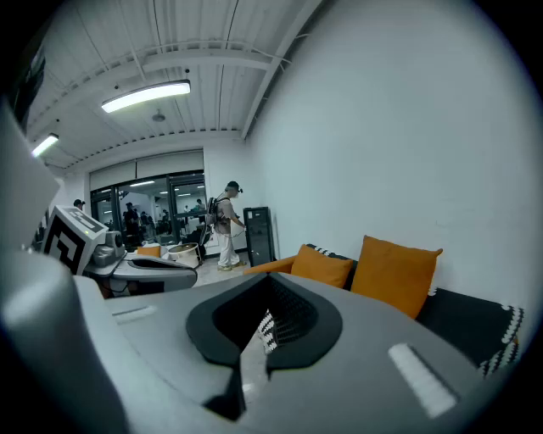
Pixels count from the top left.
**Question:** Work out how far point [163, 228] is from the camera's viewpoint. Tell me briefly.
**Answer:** The camera is 2.68 meters from point [163, 228].

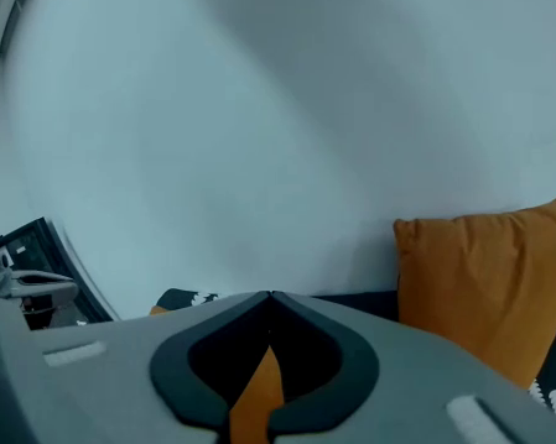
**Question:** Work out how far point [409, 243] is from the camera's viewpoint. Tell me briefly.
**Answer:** The camera is 0.24 meters from point [409, 243].

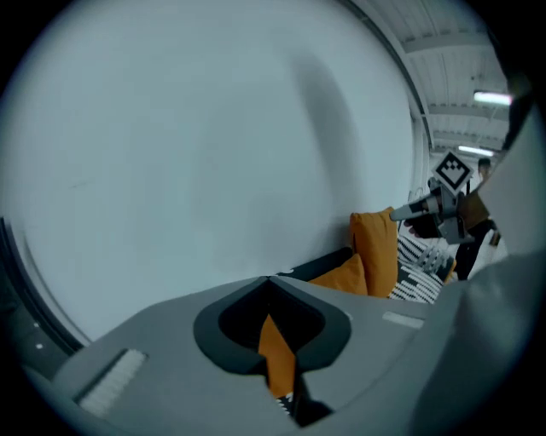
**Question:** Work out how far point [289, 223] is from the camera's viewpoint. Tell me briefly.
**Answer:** The camera is 0.42 meters from point [289, 223].

